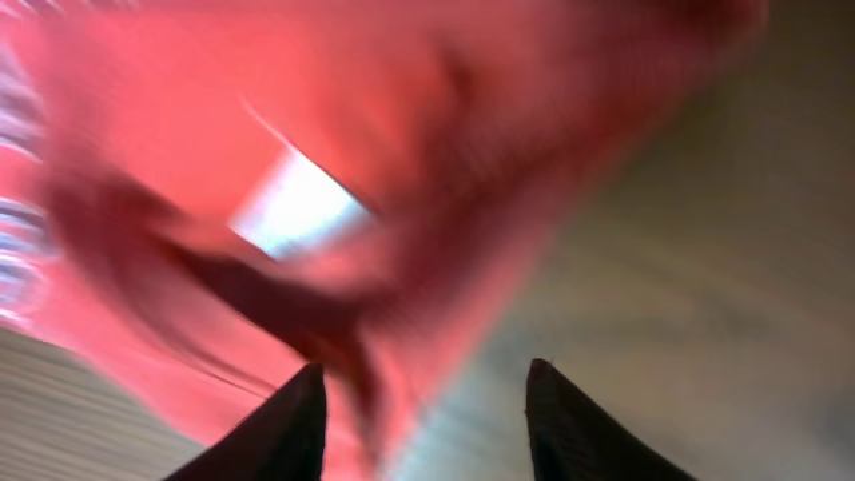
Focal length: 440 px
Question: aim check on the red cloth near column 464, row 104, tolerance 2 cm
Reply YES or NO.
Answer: NO.

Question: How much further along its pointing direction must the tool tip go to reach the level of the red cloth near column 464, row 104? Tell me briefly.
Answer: I'd say 9.0 cm.

